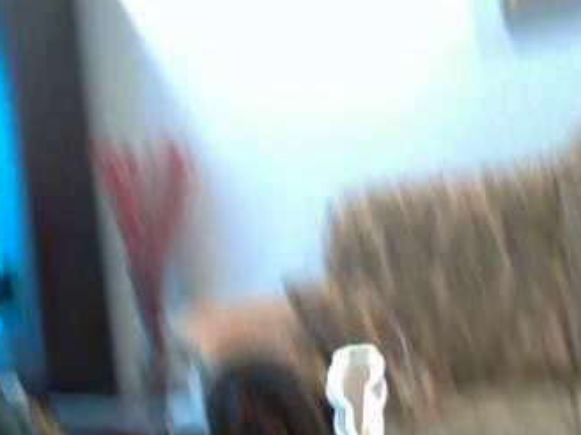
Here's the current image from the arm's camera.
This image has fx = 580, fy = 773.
| the surface at (x=192, y=108) observed depth (centimeters) | 250 |
| distance camera to the surface at (x=408, y=76) (centimeters) | 213 |
| the surface at (x=404, y=2) depth from viewpoint (centimeters) | 214 |
| the surface at (x=197, y=244) z-depth (centimeters) | 246 |
| depth at the surface at (x=450, y=427) (centimeters) | 129 |
| the surface at (x=116, y=234) camera range (centimeters) | 265 |
| the surface at (x=408, y=76) to the surface at (x=450, y=427) straight line (centimeters) | 113 |
